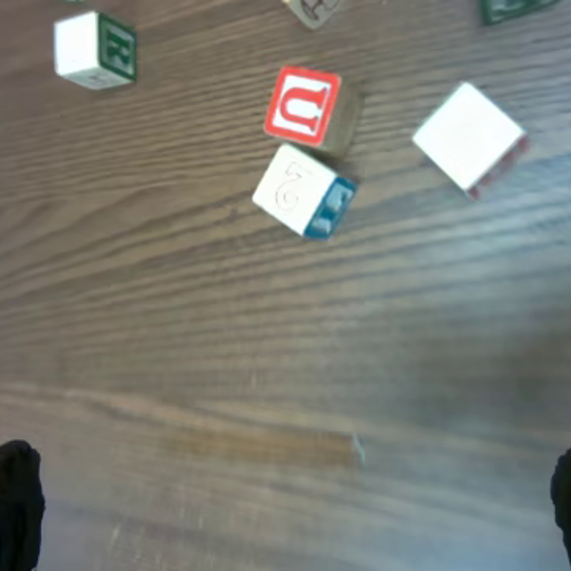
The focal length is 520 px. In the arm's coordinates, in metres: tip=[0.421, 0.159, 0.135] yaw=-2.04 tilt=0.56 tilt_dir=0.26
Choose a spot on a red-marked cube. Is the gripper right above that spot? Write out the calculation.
Red-marked cube: pixel (305, 108)
Where the gripper would land: (437, 357)
Offset right in the picture ~ -0.051 m
Offset up in the picture ~ 0.107 m
Picture right, in the arm's axes = (cos(yaw), sin(yaw)) = (cos(-2.04), sin(-2.04)) = (-0.452, -0.892)
Picture up, in the arm's axes = (-sin(yaw), cos(yaw)) = (0.892, -0.452)
Move = offset right * picture right + offset up * picture up = -0.051 * (-0.452, -0.892) + 0.107 * (0.892, -0.452) = (0.118, -0.003) m
Goal = tip + move = (0.421, 0.159) + (0.118, -0.003) = (0.539, 0.156) m
Length of the move = sqrt(0.118**2 + (-0.003)**2) = 0.118 m
Lined up (within 0.02 m)? 0.118 >= 0.02, so no
